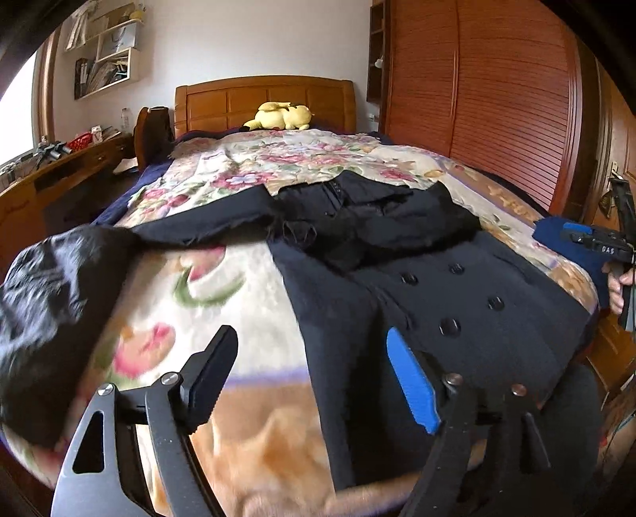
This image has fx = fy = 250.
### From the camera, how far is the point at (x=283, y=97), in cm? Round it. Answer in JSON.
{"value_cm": 149}

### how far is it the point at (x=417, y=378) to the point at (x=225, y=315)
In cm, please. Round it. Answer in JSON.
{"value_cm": 23}

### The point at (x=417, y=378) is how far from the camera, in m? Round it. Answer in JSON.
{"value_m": 0.08}

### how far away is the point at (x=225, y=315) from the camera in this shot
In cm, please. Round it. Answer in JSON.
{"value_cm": 26}

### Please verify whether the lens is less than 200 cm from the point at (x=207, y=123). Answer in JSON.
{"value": true}

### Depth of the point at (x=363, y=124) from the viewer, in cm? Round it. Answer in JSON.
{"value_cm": 183}

